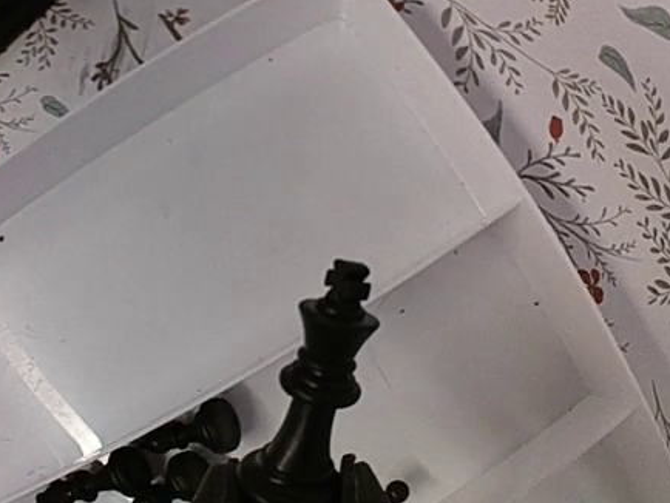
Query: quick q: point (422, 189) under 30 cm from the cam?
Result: Yes.
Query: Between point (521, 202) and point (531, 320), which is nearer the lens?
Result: Point (521, 202).
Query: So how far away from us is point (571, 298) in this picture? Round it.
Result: Approx. 16 cm.
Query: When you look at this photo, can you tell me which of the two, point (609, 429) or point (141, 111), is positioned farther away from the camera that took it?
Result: Point (141, 111).
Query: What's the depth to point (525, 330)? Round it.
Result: Approx. 18 cm.
